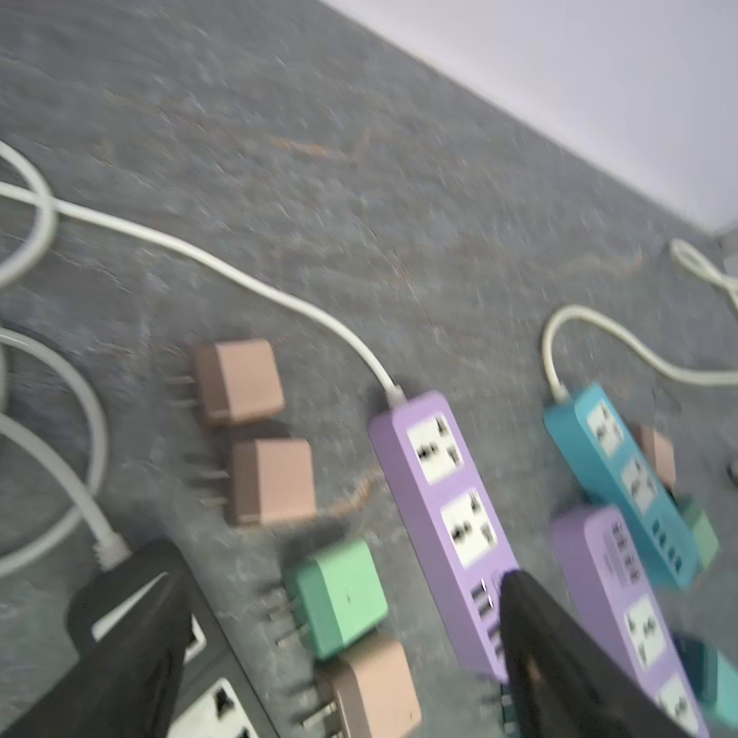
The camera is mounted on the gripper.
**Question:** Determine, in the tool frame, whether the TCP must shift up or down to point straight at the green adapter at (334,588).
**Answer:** down

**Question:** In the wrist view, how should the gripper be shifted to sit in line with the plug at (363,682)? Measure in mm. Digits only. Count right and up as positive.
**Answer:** (+16, -143)

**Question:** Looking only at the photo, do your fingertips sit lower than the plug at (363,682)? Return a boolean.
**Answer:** False

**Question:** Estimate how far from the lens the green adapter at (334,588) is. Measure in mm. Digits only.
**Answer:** 219

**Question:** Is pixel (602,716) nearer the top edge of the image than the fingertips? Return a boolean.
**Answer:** False

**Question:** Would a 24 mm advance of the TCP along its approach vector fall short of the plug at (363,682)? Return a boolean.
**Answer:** True

